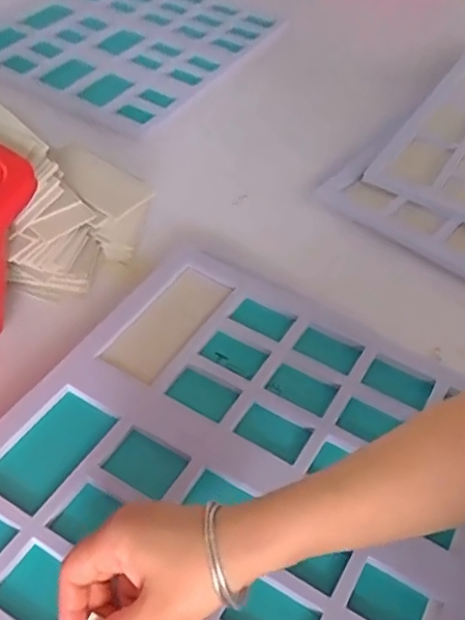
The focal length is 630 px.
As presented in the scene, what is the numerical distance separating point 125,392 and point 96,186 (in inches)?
9.48

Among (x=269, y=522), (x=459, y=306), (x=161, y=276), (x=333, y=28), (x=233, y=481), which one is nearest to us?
(x=269, y=522)

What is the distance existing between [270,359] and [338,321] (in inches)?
3.01

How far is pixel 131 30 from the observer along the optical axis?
1.029 meters

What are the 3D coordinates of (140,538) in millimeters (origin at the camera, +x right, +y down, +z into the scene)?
(-50, 125, 340)

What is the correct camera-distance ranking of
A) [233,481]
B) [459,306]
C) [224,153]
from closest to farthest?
[233,481] → [459,306] → [224,153]

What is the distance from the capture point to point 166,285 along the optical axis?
0.600m

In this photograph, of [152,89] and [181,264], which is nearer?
[181,264]

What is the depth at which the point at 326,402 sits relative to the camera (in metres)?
0.510

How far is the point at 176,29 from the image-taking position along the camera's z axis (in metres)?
1.017

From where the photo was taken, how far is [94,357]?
20.05 inches

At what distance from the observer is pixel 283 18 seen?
1295 mm

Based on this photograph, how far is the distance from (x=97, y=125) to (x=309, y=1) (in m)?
0.656

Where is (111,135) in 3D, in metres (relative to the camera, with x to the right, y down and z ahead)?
(-0.153, -0.220, 0.814)

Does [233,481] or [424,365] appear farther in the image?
[424,365]

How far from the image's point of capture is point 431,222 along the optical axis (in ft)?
2.345

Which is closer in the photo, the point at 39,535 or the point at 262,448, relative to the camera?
the point at 39,535

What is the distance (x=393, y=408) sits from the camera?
51.0 cm

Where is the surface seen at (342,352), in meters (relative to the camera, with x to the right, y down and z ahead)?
(0.097, 0.038, 0.560)

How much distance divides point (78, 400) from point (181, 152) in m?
0.427

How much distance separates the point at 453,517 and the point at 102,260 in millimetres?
432

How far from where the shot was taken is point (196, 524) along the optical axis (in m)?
0.345
